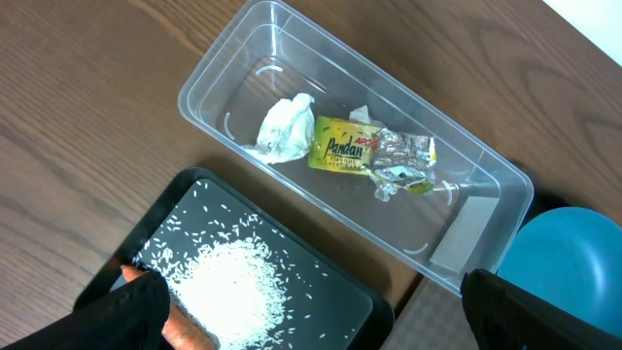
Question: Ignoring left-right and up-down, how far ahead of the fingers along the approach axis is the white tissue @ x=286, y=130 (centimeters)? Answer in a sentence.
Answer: Only counting the approach direction, the white tissue @ x=286, y=130 is forward of the fingertip plane by 24.2 centimeters.

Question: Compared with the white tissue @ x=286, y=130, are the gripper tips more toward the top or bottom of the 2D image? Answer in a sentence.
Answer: The gripper tips are closer to the bottom edge than the white tissue @ x=286, y=130.

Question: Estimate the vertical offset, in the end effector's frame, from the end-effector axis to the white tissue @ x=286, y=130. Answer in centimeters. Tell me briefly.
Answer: Move the gripper 3.0 centimeters down.

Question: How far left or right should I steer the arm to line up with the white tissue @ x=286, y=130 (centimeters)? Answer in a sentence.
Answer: The off-center distance of the white tissue @ x=286, y=130 from the gripper centerline is 2.8 centimeters to the left.

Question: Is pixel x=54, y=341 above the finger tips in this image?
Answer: No.

